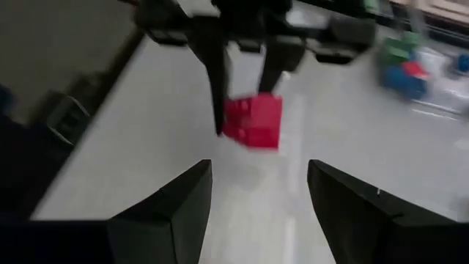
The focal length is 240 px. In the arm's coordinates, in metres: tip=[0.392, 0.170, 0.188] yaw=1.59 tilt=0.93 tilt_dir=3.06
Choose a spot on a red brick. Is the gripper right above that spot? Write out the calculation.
Red brick: at (253, 121)
Going straight down, the gripper lands at: (220, 237)
Offset right in the image ≈ 0.004 m
Offset up in the image ≈ 0.044 m
Image right, in the arm's axes = (cos(yaw), sin(yaw)) = (cos(1.59), sin(1.59)) = (-0.019, 1.000)
Image up, in the arm's axes = (-sin(yaw), cos(yaw)) = (-1.000, -0.019)
Move = offset right × image right + offset up × image up = 0.004 × (-0.019, 1.000) + 0.044 × (-1.000, -0.019) = (-0.044, 0.003) m
New position = tip + move = (0.392, 0.170) + (-0.044, 0.003) = (0.348, 0.173) m
Length of the move = √((-0.044)² + 0.003²) = 0.044 m
Lined up (within 0.02 m)? 0.044 ≥ 0.02, so no
